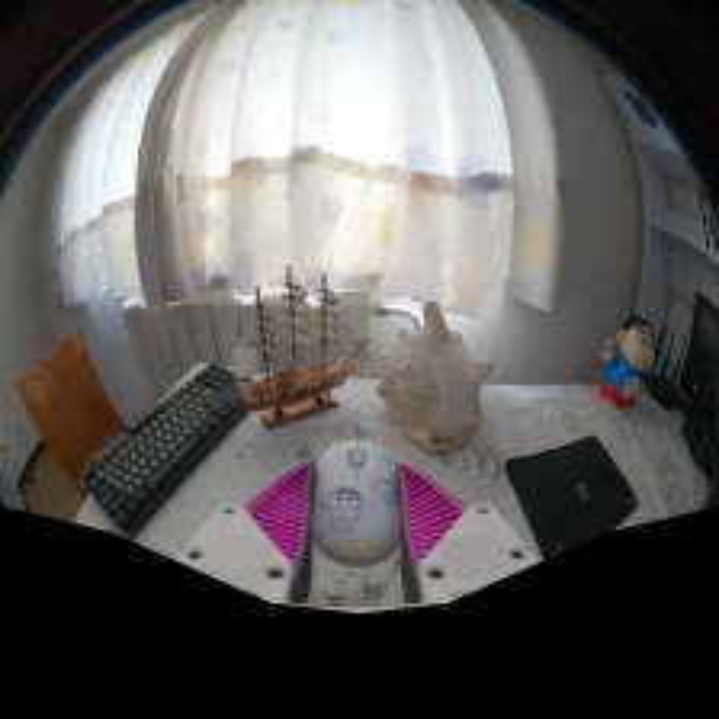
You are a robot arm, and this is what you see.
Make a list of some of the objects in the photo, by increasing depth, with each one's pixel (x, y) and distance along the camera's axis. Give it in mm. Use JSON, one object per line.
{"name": "black keyboard", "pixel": [146, 463], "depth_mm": 269}
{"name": "wooden model ship", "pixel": [296, 345], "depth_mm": 379}
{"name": "large seashell", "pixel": [431, 383], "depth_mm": 386}
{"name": "white radiator", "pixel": [171, 338], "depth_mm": 721}

